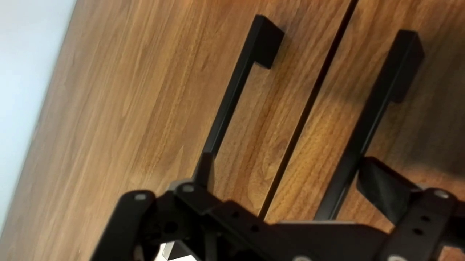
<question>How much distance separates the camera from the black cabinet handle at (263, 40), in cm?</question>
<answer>~21.3 cm</answer>
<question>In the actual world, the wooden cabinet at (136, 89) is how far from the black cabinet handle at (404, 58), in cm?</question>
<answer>~31.3 cm</answer>
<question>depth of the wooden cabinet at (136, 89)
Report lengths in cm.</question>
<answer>~36.1 cm</answer>
